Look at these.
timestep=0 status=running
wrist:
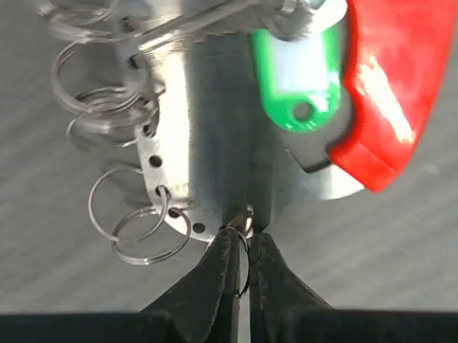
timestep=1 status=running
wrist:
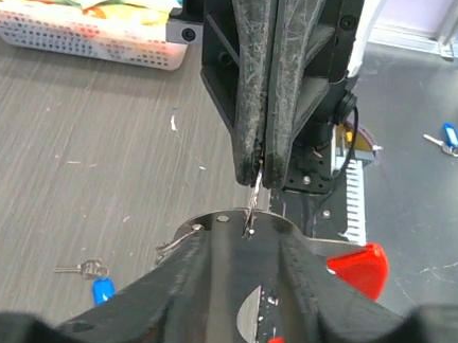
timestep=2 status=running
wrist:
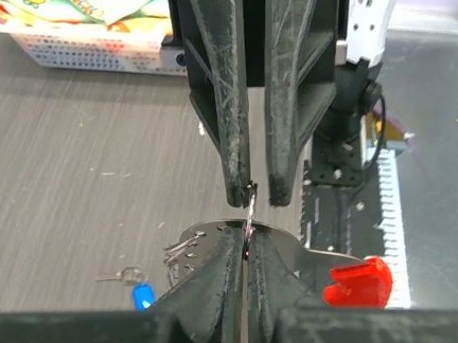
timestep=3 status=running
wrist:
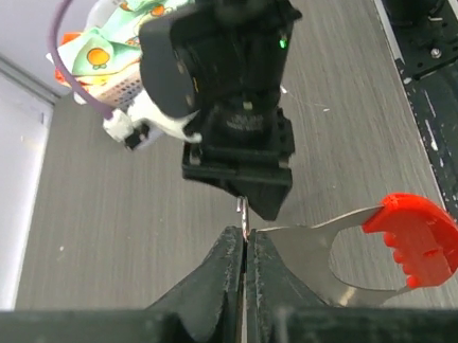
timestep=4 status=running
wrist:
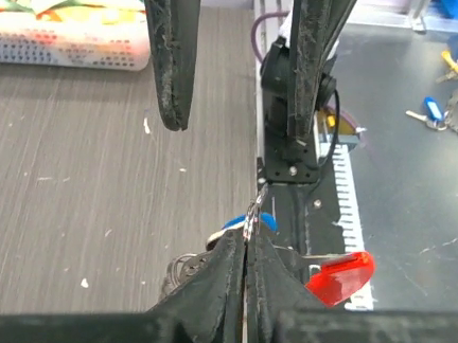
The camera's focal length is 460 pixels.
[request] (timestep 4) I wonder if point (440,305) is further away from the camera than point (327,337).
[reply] Yes.
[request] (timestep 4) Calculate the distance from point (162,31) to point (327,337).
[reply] About 0.106 m.
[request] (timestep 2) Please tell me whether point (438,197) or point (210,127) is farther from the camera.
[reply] Point (438,197).
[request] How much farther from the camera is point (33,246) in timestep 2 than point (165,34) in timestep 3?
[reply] 0.288 m.
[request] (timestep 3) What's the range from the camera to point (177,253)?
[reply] About 0.618 m.
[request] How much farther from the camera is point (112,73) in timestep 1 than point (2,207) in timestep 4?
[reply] 0.170 m.
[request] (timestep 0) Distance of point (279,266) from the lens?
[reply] About 0.107 m.
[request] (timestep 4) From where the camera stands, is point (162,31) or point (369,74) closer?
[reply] Point (162,31).
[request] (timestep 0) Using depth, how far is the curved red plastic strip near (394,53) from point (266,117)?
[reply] About 0.038 m.
